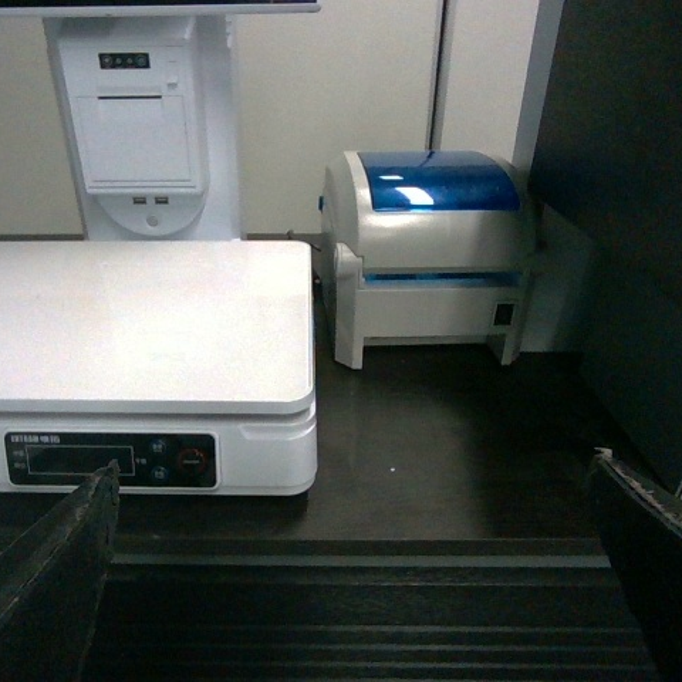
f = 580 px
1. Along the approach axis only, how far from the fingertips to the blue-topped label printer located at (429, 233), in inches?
15.3
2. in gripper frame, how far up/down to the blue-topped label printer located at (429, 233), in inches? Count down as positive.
3.4
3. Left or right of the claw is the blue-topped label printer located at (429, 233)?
right
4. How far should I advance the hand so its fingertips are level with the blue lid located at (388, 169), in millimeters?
441
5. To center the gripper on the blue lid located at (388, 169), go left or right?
right
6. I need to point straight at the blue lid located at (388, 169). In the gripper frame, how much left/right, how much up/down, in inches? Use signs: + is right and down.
(2.7, 1.8)
